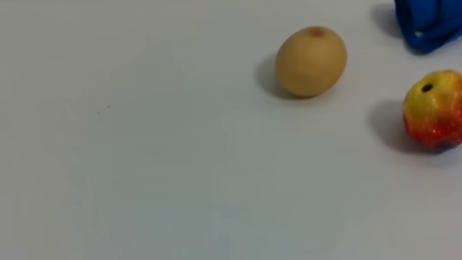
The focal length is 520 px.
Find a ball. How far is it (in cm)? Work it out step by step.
Position in the image: (445, 111)
Edge pixels: (444, 70), (444, 149)
Span in the image = 149 - 70 = 79 px
Actual span ~ 6.7 cm
Distance from the camera = focal length * actual span / span in the image = 520 * 6.7 / 79 = 44.1 cm
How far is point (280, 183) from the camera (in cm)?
46.8
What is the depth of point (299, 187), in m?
0.464
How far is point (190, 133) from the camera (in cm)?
50.7
